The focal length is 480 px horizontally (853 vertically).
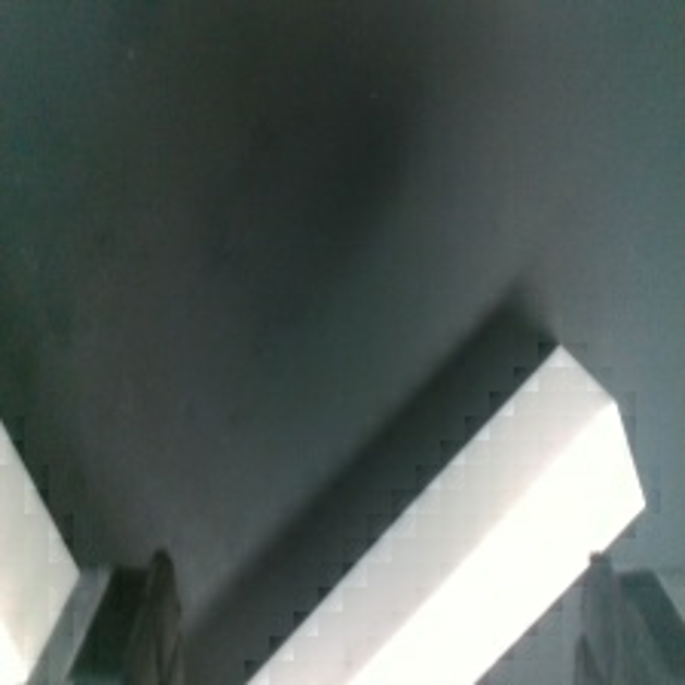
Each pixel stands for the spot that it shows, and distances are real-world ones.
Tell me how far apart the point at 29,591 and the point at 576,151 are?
0.541 feet

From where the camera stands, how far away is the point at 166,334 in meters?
0.140

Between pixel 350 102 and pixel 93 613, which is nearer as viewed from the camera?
pixel 93 613

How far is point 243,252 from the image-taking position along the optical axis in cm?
13.8

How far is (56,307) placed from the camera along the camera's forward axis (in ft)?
0.446

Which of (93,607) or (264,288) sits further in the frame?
(264,288)

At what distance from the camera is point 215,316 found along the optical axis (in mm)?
140

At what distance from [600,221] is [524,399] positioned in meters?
0.038

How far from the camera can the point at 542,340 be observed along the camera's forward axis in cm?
14.9

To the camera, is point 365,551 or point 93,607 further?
point 365,551

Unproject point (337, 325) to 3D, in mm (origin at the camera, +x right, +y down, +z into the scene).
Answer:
(-3, -2, 144)

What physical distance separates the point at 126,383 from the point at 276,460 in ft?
0.148

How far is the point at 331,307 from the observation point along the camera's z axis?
143 mm

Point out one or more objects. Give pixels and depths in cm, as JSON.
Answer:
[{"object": "blurred white straight-edged bar", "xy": [490, 506], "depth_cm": 13.3}]

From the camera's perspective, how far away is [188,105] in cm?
13.1

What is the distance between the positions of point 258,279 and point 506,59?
0.078m

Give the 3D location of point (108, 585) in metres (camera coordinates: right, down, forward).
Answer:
(-0.037, 0.022, 0.076)

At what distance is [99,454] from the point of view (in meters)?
0.143
